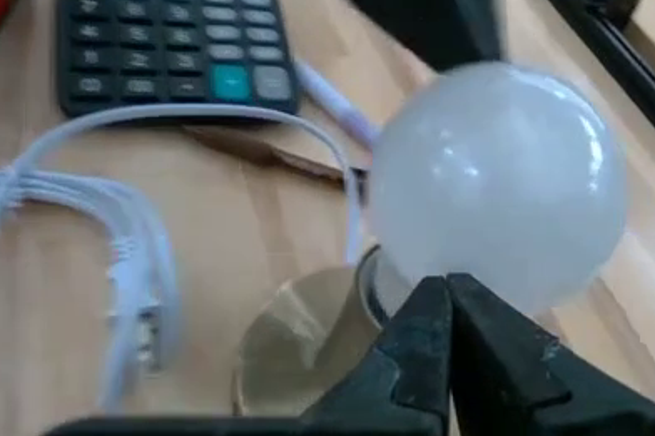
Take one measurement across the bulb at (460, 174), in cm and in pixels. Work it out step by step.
Actual size ≈ 6.5 cm
Opposite edges: (372, 152), (623, 215)
Size in the image = √((623 - 372)² + (215 - 152)²) = 259 px
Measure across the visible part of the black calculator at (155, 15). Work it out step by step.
Actual size ≈ 11.3 cm
Opposite edges: (57, 15), (279, 15)
Size in the image = 279 - 57 = 222 px
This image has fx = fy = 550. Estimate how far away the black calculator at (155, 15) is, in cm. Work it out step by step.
Depth = focal length × actual size / size in the image = 550 × 11.3 / 222 = 28.0 cm
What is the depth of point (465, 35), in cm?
13.2
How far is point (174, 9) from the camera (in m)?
0.295
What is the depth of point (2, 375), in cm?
18.5
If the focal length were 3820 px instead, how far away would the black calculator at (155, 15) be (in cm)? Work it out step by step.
Depth = focal length × actual size / size in the image = 3820 × 11.3 / 222 = 194.4 cm
